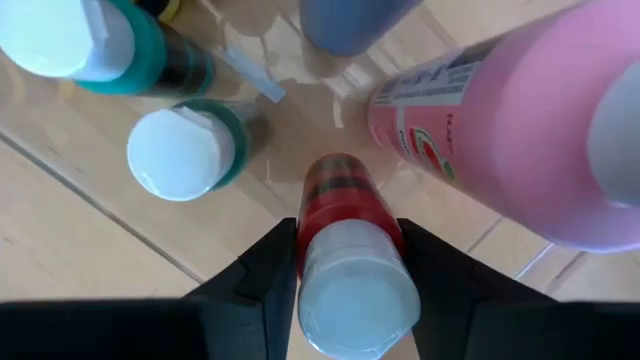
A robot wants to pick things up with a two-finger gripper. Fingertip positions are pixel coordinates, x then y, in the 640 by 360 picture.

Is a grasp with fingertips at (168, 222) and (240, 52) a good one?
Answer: Yes

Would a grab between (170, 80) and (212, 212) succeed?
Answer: Yes

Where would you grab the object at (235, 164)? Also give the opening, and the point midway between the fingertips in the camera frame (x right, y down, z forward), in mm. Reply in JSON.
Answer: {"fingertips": [[180, 80], [234, 207]], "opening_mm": 51, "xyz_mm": [-41, -12, 122]}

